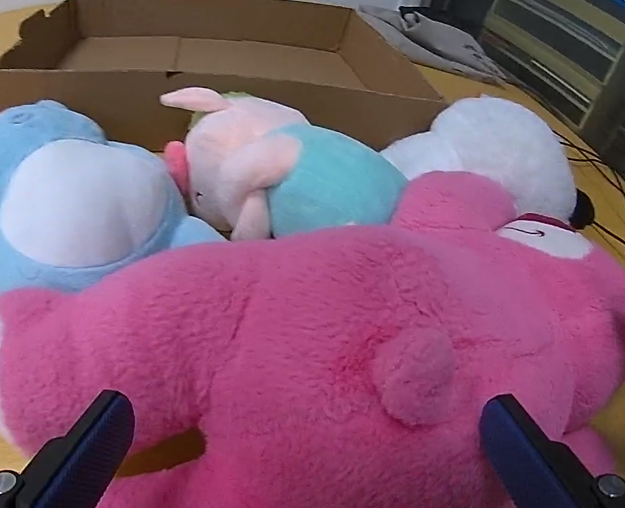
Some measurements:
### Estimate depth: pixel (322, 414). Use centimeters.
11.6cm, roughly.

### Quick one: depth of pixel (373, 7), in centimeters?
Maybe 93.4cm.

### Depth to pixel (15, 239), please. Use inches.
It's 6.9in away.

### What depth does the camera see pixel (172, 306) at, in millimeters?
135mm or so.

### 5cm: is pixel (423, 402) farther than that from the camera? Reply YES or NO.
YES.

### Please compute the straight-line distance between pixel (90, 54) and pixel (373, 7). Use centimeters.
Around 73.6cm, point to point.

